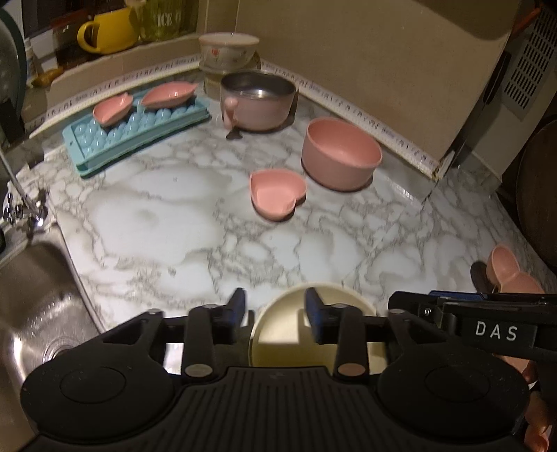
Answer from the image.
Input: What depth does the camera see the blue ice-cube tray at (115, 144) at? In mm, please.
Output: 298 millimeters.
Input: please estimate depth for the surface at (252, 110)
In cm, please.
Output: 35 centimeters.
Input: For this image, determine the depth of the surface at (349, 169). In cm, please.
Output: 31 centimeters.
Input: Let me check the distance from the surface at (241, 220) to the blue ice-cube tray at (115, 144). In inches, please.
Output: 8 inches.
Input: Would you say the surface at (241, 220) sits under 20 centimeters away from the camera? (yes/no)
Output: No.
